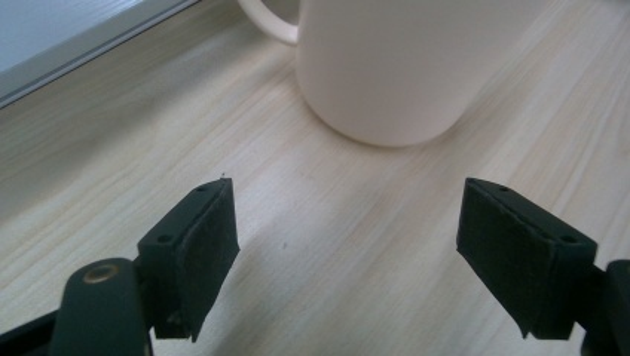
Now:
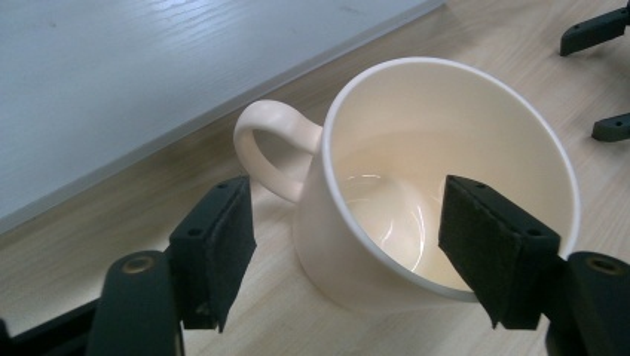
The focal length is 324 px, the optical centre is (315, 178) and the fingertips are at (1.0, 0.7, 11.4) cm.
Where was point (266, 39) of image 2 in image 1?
out of view
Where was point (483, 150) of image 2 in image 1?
out of view
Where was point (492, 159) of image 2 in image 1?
out of view
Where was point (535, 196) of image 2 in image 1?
out of view
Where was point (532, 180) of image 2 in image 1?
out of view
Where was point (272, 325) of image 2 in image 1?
[290, 177]
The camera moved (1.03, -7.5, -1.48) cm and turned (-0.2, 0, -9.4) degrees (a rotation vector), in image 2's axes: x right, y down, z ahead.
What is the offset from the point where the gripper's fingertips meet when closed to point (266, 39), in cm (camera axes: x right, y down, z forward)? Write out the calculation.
In image 1: out of view, so can't triangulate
Estimated depth ≈ 21.8 cm
Right of the camera = (x − centre x) × depth ÷ focal length = (266 − 315) × 21.8 ÷ 324 = -3.3 cm
Down from the camera = (y − centre y) × depth ÷ focal length = (39 − 178) × 21.8 ÷ 324 = -9.4 cm
Offset = (right, down, depth) − fingertips = (-3.3, -9.4, 21.8) − (1.0, 0.7, 11.4) = (-4.3, -10.1, 10.4) cm
Is that point where the fingertips would close? no
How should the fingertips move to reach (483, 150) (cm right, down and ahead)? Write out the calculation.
In image 1: out of view, so can't triangulate
Estimated depth ≈ 14.3 cm
Right of the camera = (x − centre x) × depth ÷ focal length = (483 − 315) × 14.3 ÷ 324 = 7.4 cm
Down from the camera = (y − centre y) × depth ÷ focal length = (150 − 178) × 14.3 ÷ 324 = -1.2 cm
Offset = (right, down, depth) − fingertips = (7.4, -1.2, 14.3) − (1.0, 0.7, 11.4) = (6.4, -1.9, 2.9) cm
Is that point where the fingertips would close? no
